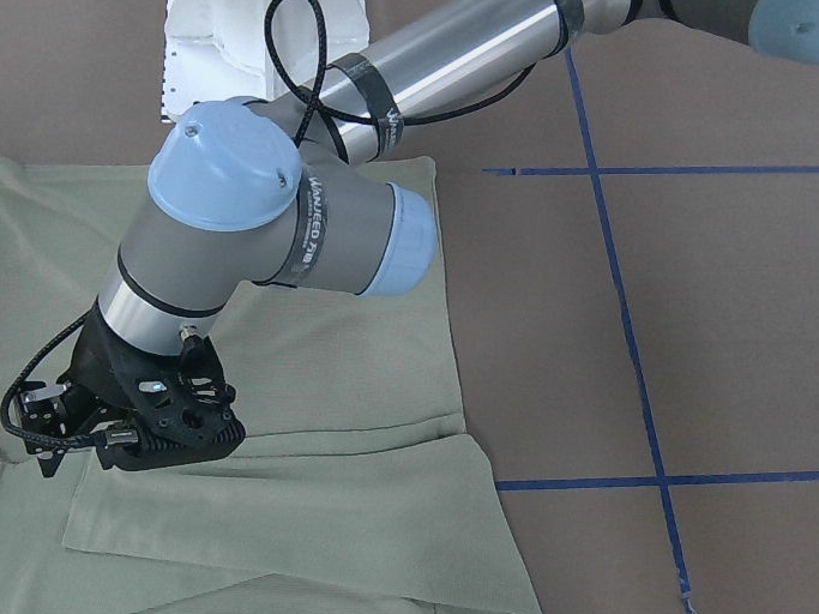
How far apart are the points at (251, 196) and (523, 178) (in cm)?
65.3
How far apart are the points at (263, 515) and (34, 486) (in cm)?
22.6
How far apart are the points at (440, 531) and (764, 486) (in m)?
0.348
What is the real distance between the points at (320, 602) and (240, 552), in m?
0.090
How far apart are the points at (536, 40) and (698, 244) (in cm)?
44.6
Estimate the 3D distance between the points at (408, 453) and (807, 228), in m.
0.593
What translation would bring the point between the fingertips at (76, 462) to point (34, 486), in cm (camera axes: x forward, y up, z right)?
14.4, -3.7, -8.5
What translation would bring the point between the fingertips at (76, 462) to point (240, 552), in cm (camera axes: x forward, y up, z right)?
12.3, -9.8, 11.9
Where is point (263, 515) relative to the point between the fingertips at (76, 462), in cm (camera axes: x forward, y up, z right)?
14.9, -6.6, 13.9
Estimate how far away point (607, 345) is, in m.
0.921
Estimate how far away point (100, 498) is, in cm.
81.2
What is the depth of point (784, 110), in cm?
107.7
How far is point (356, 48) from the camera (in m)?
1.069
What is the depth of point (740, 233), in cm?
99.9
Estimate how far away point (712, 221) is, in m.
1.007
